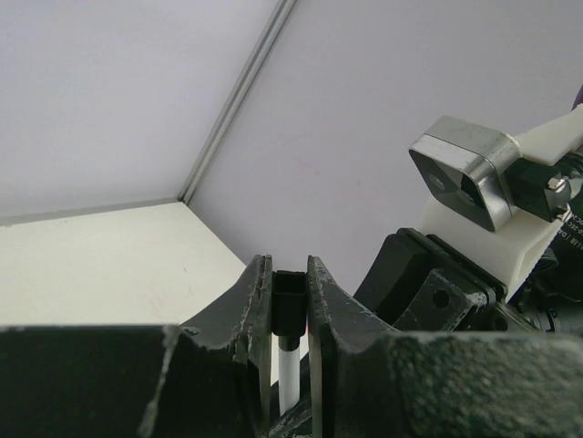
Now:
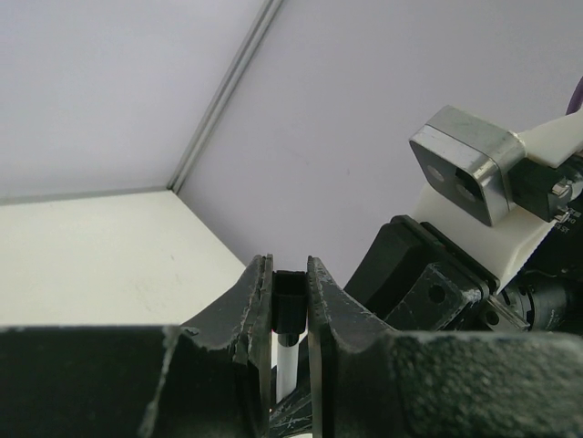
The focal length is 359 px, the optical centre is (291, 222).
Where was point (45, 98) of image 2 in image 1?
[58, 117]
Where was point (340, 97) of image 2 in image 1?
[349, 107]
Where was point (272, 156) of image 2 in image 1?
[282, 166]
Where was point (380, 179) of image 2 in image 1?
[391, 189]
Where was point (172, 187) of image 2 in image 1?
[183, 198]
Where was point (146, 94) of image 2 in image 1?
[156, 108]
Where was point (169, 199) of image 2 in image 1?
[180, 210]
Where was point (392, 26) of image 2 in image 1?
[401, 35]
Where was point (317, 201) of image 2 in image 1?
[328, 211]
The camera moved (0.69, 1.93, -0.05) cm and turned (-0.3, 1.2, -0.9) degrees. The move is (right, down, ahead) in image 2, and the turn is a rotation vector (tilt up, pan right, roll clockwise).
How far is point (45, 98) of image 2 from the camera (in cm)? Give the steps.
Match in image 1: (58, 117)
Lens distortion: small
With the camera's turn undone = (58, 117) rotated by (0.3, -1.2, 0.9) degrees = (49, 110)
Shift in y = 110 - 98 = 12 px
Pixels from centre = 110 - 222 = -112 px
Depth = (focal length * move down - pixels from centre * move ahead) / shift = (359 * 1.93 - (-112) * (-0.05)) / 12 = (692.87 - 5.6) / 12 = 687.27 / 12 = 57.3 cm
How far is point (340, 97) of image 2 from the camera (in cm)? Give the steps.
Match in image 1: (349, 107)
Lens distortion: small
With the camera's turn undone = (349, 107) rotated by (0.3, -1.2, 0.9) degrees = (343, 106)
Shift in y = 106 - 97 = 9 px, too small to triangulate
Depth ≈ 73.1 cm
